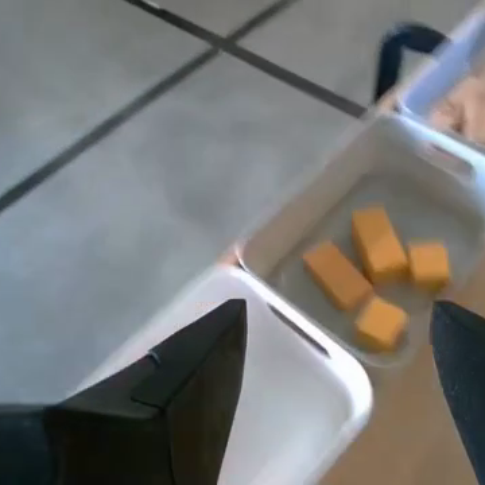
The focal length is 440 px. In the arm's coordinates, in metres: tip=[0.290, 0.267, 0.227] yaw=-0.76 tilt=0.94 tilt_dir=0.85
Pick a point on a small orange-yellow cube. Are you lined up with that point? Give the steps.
Small orange-yellow cube: pixel (427, 251)
Where the gripper would land if lowered straight down: (343, 454)
Offset right in the image ≈ 0.077 m
Offset up in the image ≈ 0.152 m
Image right, in the arm's axes = (cos(yaw), sin(yaw)) = (cos(-0.76), sin(-0.76)) = (0.725, -0.689)
Image up, in the arm's axes = (-sin(yaw), cos(yaw)) = (0.689, 0.725)
Move = offset right · image right + offset up · image up = 0.077 · (0.725, -0.689) + 0.152 · (0.689, 0.725) = (0.161, 0.057) m
Goal = tip + move = (0.290, 0.267) + (0.161, 0.057) = (0.451, 0.324) m
Distance to move = √(0.161² + 0.057²) = 0.171 m
Lined up (within 0.02 m)? 0.171 ≥ 0.02, so no
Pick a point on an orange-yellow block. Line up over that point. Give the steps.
Orange-yellow block: pixel (340, 280)
Where the gripper would land if lowered straight down: (343, 454)
Offset right in the image ≈ 0.004 m
Offset up in the image ≈ 0.134 m
Image right, in the arm's axes = (cos(yaw), sin(yaw)) = (cos(-0.76), sin(-0.76)) = (0.725, -0.689)
Image up, in the arm's axes = (-sin(yaw), cos(yaw)) = (0.689, 0.725)
Move = offset right · image right + offset up · image up = 0.004 · (0.725, -0.689) + 0.134 · (0.689, 0.725) = (0.095, 0.094) m
Goal = tip + move = (0.290, 0.267) + (0.095, 0.094) = (0.385, 0.361) m
Distance to move = √(0.095² + 0.094²) = 0.134 m
Lined up before the move (within 0.02 m)? 0.134 ≥ 0.02, so no
